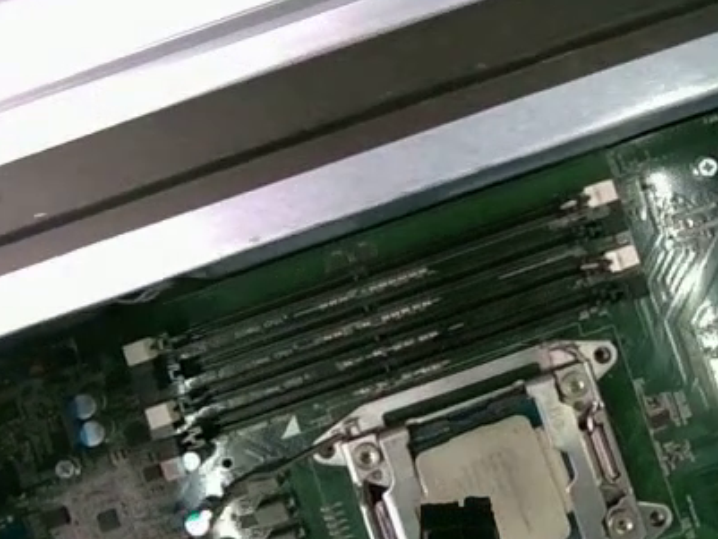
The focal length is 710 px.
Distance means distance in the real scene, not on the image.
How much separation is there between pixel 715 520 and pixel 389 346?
0.120 metres

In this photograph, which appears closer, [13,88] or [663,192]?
[663,192]

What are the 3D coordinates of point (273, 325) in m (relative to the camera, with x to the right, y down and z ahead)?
(-0.027, 0.018, 0.232)

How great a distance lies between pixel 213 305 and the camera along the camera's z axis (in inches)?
9.22

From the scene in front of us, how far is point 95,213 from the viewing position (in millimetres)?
84

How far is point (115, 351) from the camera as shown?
0.778ft

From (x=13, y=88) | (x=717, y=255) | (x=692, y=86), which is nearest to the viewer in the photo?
(x=692, y=86)

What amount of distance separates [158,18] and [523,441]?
0.637 ft

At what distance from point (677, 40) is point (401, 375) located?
16.4cm

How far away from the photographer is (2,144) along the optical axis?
0.267 meters

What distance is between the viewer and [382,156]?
0.265 ft

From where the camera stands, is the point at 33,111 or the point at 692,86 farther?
the point at 33,111

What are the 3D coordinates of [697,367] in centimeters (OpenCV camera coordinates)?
(11.0, 3.2, 22.3)

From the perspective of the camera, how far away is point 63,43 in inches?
10.34

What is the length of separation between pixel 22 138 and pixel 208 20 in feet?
0.264

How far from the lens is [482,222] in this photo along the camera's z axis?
227mm

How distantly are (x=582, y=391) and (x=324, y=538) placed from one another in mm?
95

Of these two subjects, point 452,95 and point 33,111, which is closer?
point 452,95

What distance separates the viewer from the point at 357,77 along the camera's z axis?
0.263ft

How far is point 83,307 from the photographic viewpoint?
8.5cm

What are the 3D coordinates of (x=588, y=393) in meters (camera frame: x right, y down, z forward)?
(0.073, 0.039, 0.221)

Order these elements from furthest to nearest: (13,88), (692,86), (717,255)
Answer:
(13,88), (717,255), (692,86)

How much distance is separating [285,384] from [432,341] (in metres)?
0.049
